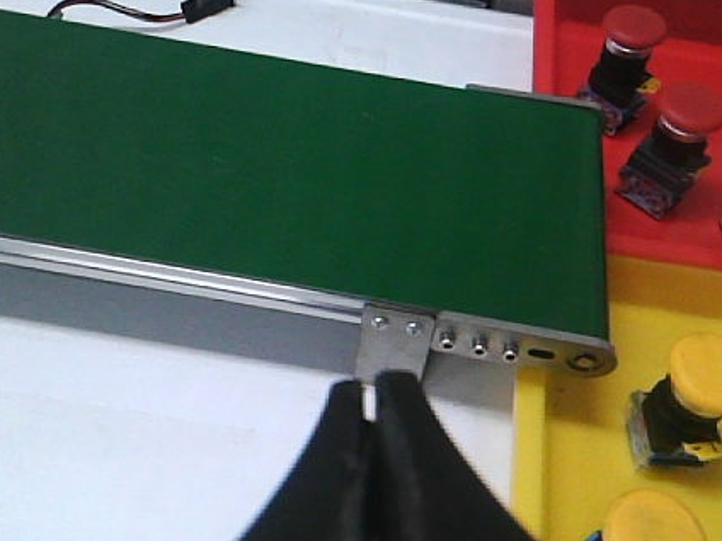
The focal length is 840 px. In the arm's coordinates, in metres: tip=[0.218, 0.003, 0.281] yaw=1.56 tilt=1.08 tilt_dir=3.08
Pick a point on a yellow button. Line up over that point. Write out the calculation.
Yellow button: at (653, 538)
Spot straight below the gripper: below the image
Error right in the image ~ 0.114 m
Error up in the image ~ 0.061 m
Image right, in the arm's axes = (cos(yaw), sin(yaw)) = (cos(1.56), sin(1.56)) = (0.011, 1.000)
Image up, in the arm's axes = (-sin(yaw), cos(yaw)) = (-1.000, 0.011)
Move = error right * image right + error up * image up = 0.114 * (0.011, 1.000) + 0.061 * (-1.000, 0.011) = (-0.060, 0.115) m
Target = tip + move = (0.218, 0.003) + (-0.060, 0.115) = (0.158, 0.118) m
Distance to move = sqrt((-0.060)**2 + 0.115**2) = 0.130 m
Lined up to begin with (within 0.02 m)? 0.130 >= 0.02, so no
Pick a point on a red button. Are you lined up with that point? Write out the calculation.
Red button: at (637, 28)
Spot straight below the gripper: below the image
Error right in the image ~ 0.170 m
Error up in the image ~ 0.357 m
Image right, in the arm's axes = (cos(yaw), sin(yaw)) = (cos(1.56), sin(1.56)) = (0.011, 1.000)
Image up, in the arm's axes = (-sin(yaw), cos(yaw)) = (-1.000, 0.011)
Move = error right * image right + error up * image up = 0.170 * (0.011, 1.000) + 0.357 * (-1.000, 0.011) = (-0.355, 0.174) m
Target = tip + move = (0.218, 0.003) + (-0.355, 0.174) = (-0.137, 0.177) m
Distance to move = sqrt((-0.355)**2 + 0.174**2) = 0.395 m
Lined up (within 0.02 m)? 0.395 >= 0.02, so no
